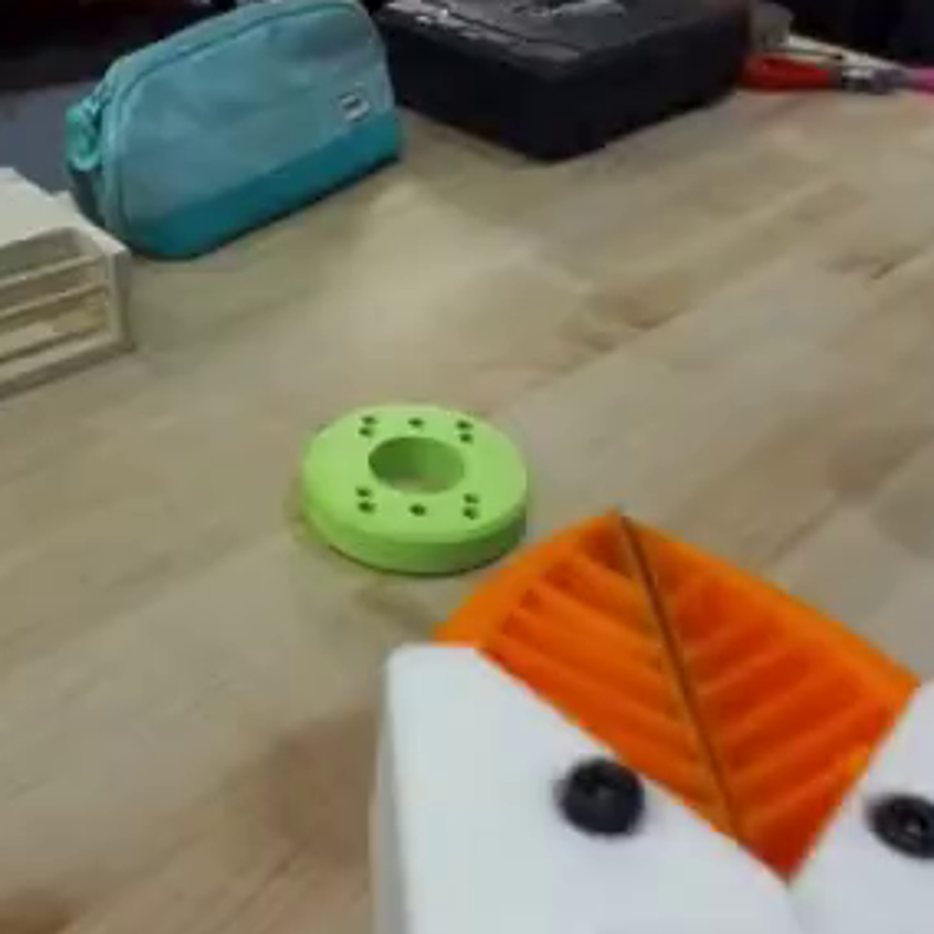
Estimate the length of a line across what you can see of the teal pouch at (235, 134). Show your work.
Physical span ~ 10.4 cm
Edge pixels: (189, 31), (272, 217)
Span in pixels = sqrt((272 - 189)**2 + (217 - 31)**2) = 204 px
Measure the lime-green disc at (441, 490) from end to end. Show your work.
Physical span ~ 8.4 cm
Edge pixels: (304, 490), (527, 490)
Span in pixels = 527 - 304 = 223 px
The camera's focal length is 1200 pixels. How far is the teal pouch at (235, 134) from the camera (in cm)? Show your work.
Distance from the camera = focal length * physical span / span in pixels = 1200 * 10.4 / 204 = 61.2 cm
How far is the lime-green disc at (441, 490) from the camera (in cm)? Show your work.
Distance from the camera = focal length * physical span / span in pixels = 1200 * 8.4 / 223 = 45.2 cm
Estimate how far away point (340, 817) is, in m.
0.35
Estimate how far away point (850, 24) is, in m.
1.60
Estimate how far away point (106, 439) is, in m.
0.50
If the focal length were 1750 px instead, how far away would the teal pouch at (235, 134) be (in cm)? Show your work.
Distance from the camera = focal length * physical span / span in pixels = 1750 * 10.4 / 204 = 89.2 cm
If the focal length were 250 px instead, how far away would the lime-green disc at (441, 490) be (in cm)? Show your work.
Distance from the camera = focal length * physical span / span in pixels = 250 * 8.4 / 223 = 9.4 cm
